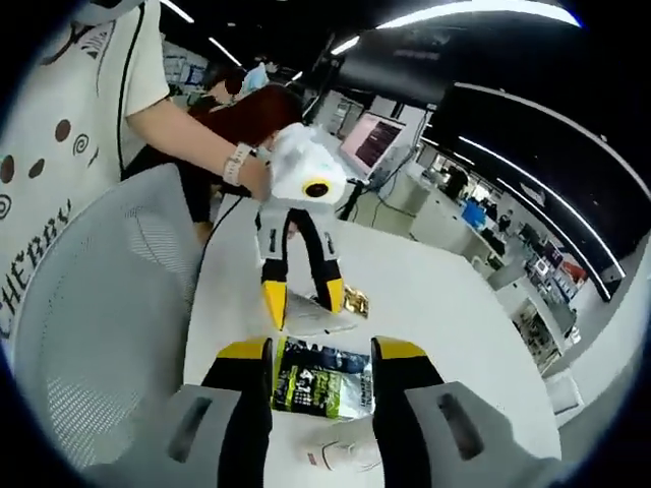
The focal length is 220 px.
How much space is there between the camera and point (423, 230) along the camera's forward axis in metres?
2.760

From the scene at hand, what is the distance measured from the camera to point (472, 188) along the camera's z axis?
13.808 feet

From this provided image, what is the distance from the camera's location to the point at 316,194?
21.0cm

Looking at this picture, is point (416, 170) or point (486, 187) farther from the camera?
point (486, 187)

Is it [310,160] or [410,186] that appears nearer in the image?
[310,160]

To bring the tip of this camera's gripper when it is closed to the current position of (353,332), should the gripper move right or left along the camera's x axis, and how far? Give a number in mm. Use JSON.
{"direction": "right", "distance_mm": 42}

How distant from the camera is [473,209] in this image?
218.9cm

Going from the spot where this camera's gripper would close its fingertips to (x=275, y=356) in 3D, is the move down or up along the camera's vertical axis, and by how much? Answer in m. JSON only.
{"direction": "down", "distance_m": 0.095}

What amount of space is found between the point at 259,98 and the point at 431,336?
28.73 inches

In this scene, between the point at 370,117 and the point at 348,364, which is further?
the point at 370,117

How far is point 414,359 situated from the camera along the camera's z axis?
80 mm

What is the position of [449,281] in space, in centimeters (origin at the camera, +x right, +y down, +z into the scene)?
(46.3, 13.3, 68.2)

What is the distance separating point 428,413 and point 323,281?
19.1 cm

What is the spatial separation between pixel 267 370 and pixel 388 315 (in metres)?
0.387

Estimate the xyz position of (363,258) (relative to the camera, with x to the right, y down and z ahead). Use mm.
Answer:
(108, 37, 555)

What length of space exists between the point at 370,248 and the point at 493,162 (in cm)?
529.0

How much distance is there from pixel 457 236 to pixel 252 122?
2.531 metres

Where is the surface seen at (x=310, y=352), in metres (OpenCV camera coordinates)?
(-0.017, 0.156, 0.284)

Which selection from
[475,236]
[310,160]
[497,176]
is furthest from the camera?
[497,176]

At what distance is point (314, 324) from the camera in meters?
0.181

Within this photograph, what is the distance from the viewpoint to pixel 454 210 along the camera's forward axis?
2.469 m

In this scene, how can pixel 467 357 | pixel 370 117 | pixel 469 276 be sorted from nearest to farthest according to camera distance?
pixel 467 357 → pixel 370 117 → pixel 469 276

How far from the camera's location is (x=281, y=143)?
0.620 ft

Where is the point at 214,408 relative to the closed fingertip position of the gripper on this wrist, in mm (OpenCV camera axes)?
(-44, -6, -83)

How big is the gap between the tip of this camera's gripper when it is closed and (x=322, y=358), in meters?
0.190

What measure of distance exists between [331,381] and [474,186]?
5.627 m

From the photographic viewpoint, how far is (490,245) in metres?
1.943
